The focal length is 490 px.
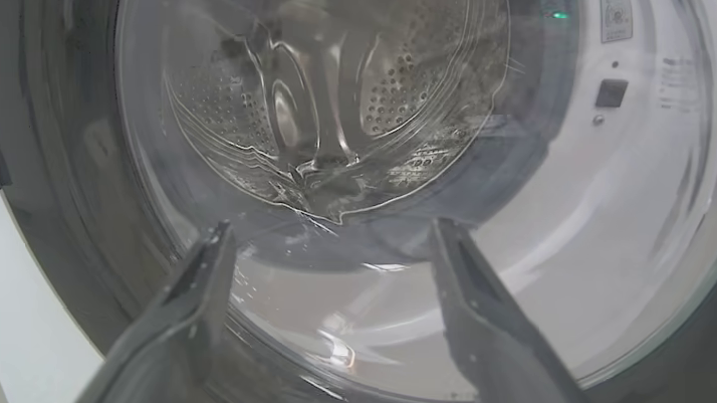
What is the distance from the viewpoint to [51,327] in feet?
1.317

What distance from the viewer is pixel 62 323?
1.316 feet

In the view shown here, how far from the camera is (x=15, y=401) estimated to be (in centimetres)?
43.8

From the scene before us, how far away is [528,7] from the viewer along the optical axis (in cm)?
38.0

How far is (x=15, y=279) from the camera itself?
1.232ft
